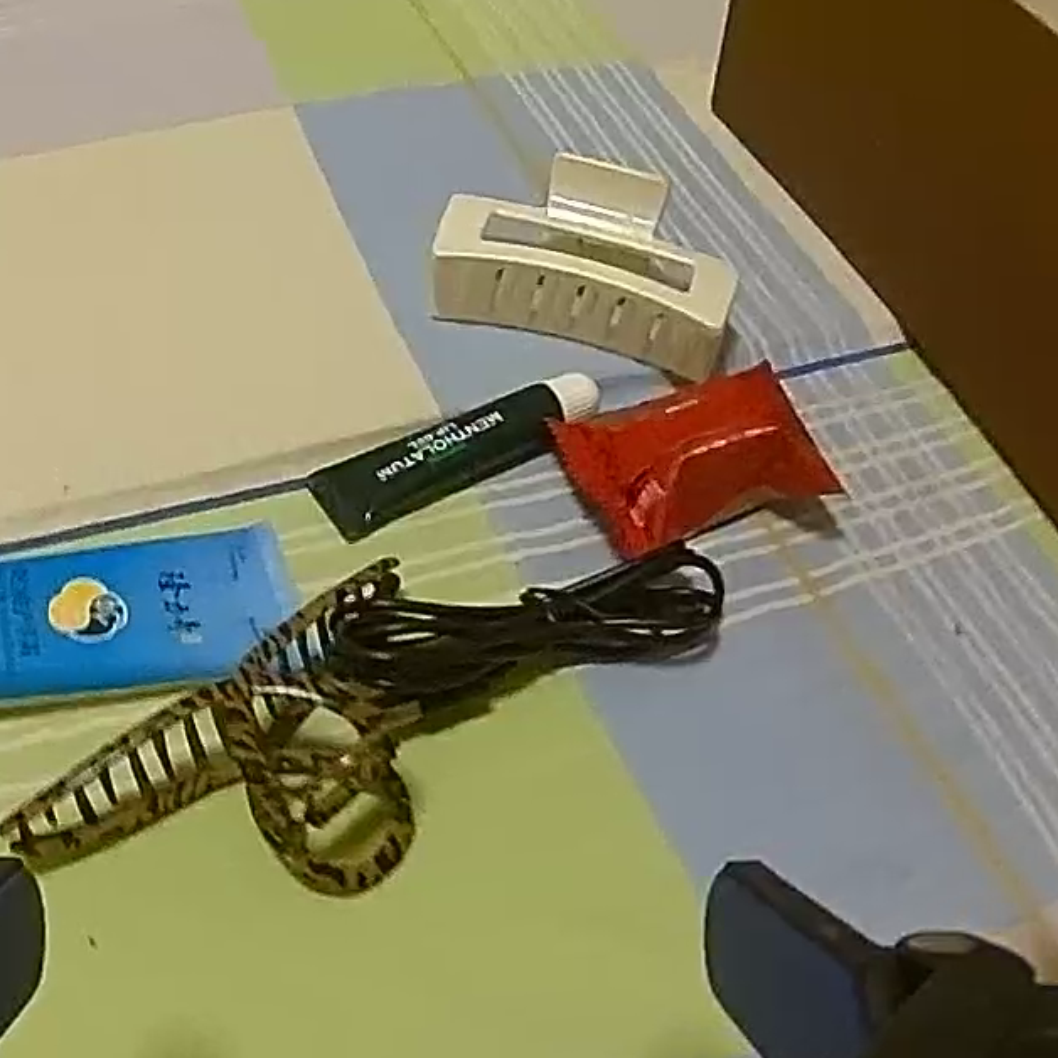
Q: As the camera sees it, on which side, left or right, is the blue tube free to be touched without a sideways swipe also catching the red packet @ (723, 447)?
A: Left.
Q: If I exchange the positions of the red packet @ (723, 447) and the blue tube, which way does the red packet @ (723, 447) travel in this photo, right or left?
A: Left.
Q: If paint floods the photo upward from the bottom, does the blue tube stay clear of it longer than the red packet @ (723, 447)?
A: No.
